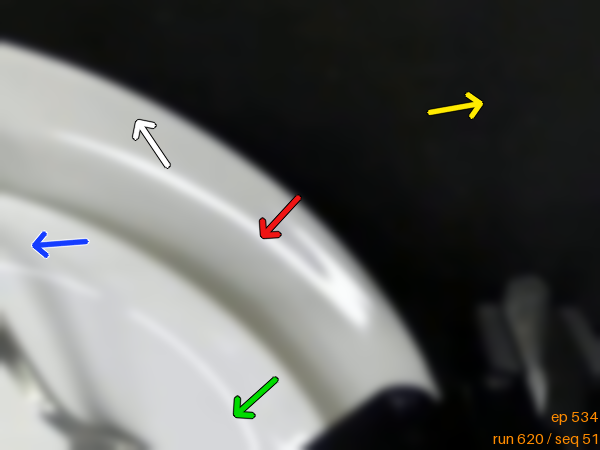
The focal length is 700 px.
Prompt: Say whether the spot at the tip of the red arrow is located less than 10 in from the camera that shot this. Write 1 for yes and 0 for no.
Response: 1

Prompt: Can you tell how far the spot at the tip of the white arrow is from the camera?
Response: about 5.8 in

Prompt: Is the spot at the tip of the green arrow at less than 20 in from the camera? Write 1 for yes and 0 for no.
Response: 1

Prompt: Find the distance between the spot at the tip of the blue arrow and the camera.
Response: about 6.8 in

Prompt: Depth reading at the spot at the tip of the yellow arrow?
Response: about 6.1 in

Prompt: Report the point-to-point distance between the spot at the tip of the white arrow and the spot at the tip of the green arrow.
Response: about 3.3 in

